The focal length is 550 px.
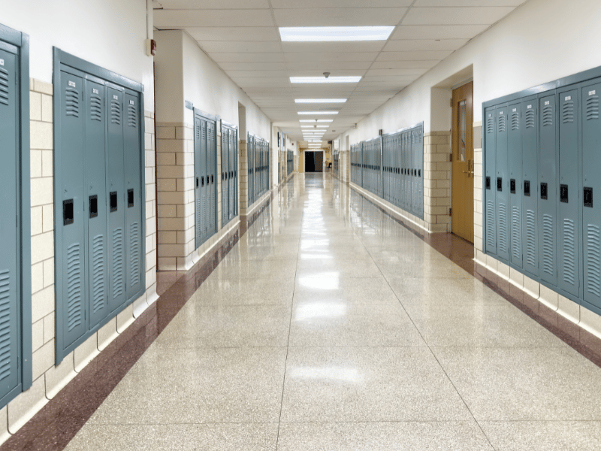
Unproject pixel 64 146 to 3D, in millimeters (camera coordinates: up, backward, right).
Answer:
(433, -2982, -1290)

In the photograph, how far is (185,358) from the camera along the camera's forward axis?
3367 millimetres

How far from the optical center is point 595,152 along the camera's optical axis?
372 centimetres

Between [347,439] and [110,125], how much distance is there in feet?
8.31

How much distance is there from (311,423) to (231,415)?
0.39m

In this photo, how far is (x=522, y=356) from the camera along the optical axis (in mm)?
3359

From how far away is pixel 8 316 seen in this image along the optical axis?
2429mm

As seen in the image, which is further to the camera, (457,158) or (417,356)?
(457,158)

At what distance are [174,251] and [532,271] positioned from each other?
3753 mm

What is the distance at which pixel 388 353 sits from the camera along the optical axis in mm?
3442

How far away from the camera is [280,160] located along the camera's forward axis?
84.8ft

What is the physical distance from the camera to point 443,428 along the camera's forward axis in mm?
2459

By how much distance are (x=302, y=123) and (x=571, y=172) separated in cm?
1729

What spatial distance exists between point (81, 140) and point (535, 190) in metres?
3.68

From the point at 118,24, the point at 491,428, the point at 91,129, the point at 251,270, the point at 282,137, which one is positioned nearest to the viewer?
the point at 491,428

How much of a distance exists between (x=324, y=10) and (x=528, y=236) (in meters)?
2.88

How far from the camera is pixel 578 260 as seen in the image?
4029 mm

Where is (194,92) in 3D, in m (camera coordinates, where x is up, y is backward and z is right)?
(1.63, -6.68, -1.30)

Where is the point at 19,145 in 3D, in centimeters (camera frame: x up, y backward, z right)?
(36, -248, -128)

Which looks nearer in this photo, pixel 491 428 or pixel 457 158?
pixel 491 428

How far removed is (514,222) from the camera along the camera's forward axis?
208 inches

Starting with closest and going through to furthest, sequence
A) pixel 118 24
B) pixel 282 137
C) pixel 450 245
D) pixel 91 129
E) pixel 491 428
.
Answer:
pixel 491 428, pixel 91 129, pixel 118 24, pixel 450 245, pixel 282 137

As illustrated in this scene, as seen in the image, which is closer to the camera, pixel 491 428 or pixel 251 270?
pixel 491 428
